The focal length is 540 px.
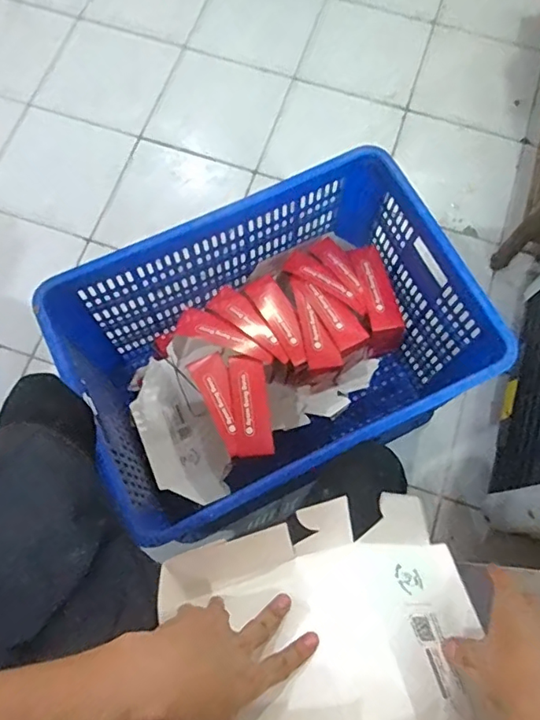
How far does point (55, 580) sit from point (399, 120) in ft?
4.341

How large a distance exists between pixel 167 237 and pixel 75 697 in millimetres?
650

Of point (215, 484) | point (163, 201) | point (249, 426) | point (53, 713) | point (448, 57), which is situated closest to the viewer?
point (53, 713)

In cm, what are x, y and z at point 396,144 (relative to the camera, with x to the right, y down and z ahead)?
(31.3, -53.6, 136.6)

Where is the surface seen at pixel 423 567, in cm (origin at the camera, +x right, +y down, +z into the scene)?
(15.3, 20.8, 54.2)

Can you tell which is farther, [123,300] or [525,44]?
[525,44]

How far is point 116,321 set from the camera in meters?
0.979

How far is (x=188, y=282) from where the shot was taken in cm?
96.4

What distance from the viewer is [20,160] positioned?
1.298m

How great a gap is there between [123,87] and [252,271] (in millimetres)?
710

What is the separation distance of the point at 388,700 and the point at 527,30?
1.675 m

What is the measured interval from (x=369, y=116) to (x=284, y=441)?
0.886 meters

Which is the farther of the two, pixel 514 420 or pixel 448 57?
pixel 448 57

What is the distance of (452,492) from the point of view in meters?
1.077

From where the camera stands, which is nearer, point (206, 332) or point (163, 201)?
point (206, 332)

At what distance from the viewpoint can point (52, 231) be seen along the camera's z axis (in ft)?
4.032

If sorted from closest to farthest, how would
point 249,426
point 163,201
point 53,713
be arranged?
point 53,713
point 249,426
point 163,201

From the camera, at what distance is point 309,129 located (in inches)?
53.03

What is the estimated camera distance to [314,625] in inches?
18.39

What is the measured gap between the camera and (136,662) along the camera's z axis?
0.320 metres

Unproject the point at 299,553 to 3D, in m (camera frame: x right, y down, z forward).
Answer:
(0.028, 0.184, 0.510)

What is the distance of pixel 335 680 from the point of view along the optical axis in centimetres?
43.3

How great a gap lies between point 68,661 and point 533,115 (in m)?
1.529
